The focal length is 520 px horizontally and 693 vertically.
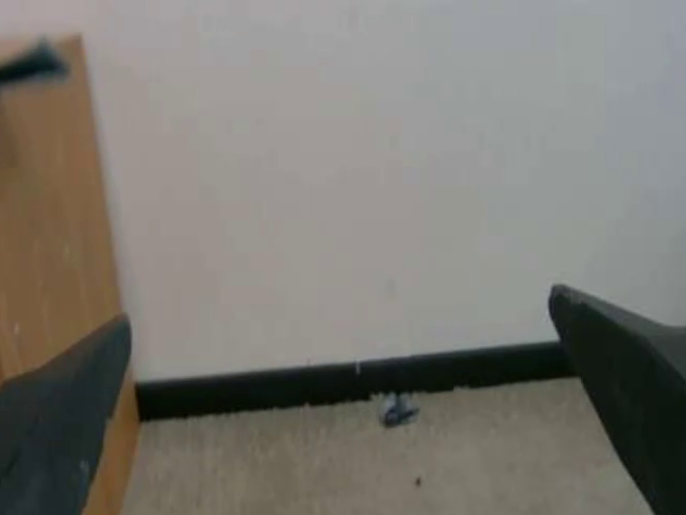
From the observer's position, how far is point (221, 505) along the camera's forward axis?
0.679 metres

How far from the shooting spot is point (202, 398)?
82.2 centimetres

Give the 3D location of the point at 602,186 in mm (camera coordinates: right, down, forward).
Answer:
(411, -85, 857)

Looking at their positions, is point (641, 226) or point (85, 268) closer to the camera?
point (85, 268)

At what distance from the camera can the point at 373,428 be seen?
80.5cm

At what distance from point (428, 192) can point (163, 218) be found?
402mm

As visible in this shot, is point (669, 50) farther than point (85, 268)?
Yes

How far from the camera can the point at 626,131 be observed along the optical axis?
2.736 feet

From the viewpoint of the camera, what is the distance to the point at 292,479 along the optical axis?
0.720 metres

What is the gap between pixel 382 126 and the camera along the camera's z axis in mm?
764

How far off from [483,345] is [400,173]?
0.954 ft

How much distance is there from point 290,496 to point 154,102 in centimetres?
44.5

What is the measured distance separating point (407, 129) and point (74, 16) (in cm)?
46.7

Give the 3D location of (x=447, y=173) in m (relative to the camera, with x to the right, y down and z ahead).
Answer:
(0.157, -0.096, 0.804)

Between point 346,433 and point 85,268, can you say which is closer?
point 85,268

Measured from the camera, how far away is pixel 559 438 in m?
0.800

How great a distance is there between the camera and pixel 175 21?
2.193ft

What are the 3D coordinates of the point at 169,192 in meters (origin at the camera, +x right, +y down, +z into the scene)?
(-0.254, -0.071, 0.737)

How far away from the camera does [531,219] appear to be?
2.806ft

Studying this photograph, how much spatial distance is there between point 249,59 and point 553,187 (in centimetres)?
49.6

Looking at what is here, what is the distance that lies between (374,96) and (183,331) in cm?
40.4
